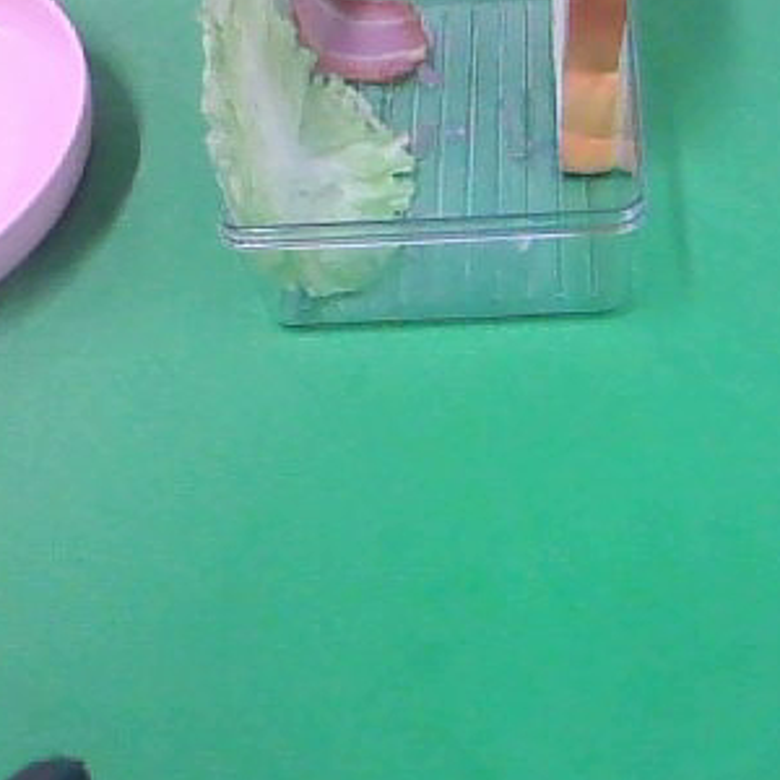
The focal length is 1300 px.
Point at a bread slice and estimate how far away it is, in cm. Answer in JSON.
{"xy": [586, 1], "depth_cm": 40.2}
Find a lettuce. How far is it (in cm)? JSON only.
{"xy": [302, 152], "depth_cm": 45.7}
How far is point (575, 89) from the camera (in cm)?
43.1
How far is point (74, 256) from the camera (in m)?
0.47
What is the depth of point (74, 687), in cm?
37.0
